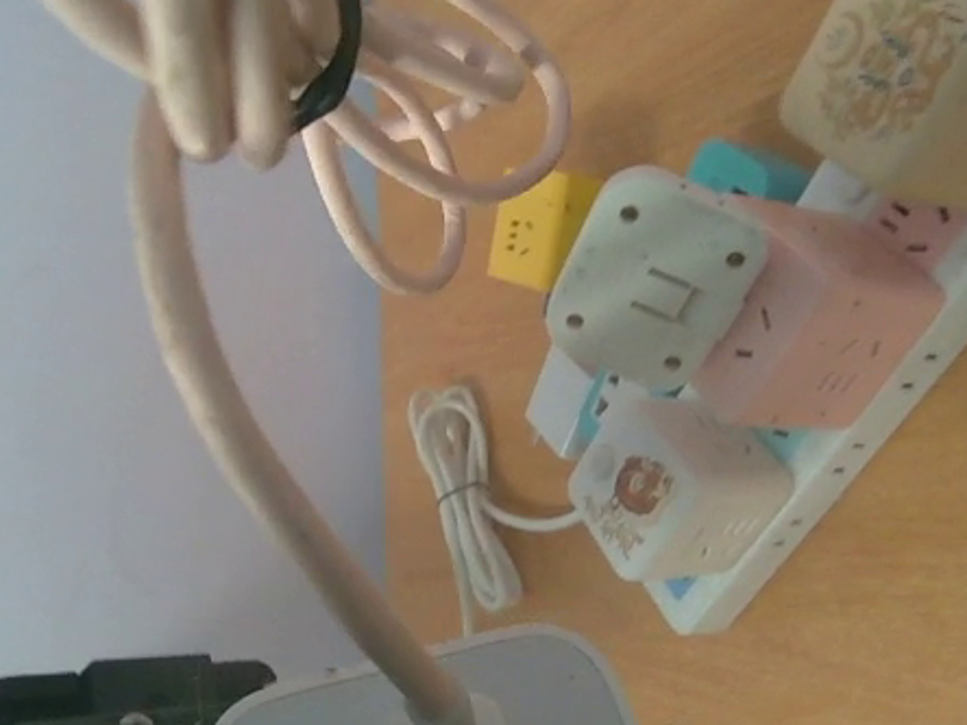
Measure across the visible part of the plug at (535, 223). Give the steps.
Actual size ~ 6.1 cm
Endpoints: (509, 281), (560, 173)
Size in pixels = sqrt((560 - 509)**2 + (281 - 173)**2) = 119 px
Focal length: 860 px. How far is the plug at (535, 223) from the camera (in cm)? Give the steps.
Depth = focal length * actual size / size in pixels = 860 * 6.1 / 119 = 44.1 cm
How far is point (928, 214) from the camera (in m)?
0.283
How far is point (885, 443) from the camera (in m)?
0.330
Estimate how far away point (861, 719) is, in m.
0.340
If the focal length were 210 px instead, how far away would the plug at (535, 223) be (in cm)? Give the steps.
Depth = focal length * actual size / size in pixels = 210 * 6.1 / 119 = 10.8 cm
